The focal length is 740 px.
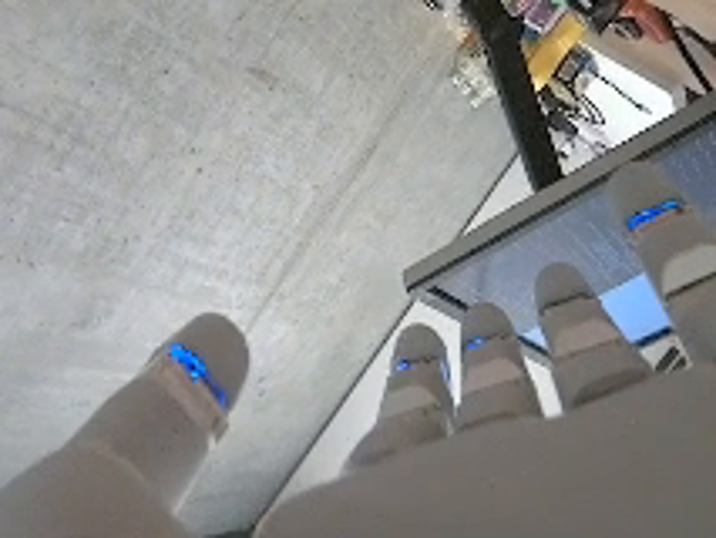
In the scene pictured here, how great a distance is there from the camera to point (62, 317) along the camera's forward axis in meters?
1.440

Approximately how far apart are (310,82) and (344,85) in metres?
0.116

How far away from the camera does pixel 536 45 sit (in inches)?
54.34

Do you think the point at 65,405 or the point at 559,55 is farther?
the point at 65,405

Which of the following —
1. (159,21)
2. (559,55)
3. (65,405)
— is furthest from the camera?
(65,405)

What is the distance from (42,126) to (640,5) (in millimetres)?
915

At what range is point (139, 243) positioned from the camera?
4.849ft

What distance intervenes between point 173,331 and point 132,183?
0.443 meters

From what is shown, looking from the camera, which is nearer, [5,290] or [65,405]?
[5,290]

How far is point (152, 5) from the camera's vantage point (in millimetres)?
1190

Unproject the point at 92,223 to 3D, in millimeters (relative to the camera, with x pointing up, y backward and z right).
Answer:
(80, -1357, -500)

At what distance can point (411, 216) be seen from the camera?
2.236m

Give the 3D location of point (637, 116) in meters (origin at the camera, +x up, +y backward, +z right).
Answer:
(0.304, -1.616, 0.586)

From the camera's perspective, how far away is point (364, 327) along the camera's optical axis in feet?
7.973

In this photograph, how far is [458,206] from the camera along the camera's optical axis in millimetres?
2419

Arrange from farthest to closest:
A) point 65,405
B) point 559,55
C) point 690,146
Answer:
1. point 65,405
2. point 559,55
3. point 690,146

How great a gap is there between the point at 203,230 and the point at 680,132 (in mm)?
1099

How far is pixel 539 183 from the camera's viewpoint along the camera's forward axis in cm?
103.7

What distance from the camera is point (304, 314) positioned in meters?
2.109

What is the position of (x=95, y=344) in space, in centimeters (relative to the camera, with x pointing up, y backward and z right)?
(-14.4, -155.3, -56.1)

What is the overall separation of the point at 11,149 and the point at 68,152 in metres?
0.103

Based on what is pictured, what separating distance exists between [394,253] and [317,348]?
1.162 ft

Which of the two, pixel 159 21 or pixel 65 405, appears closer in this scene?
pixel 159 21
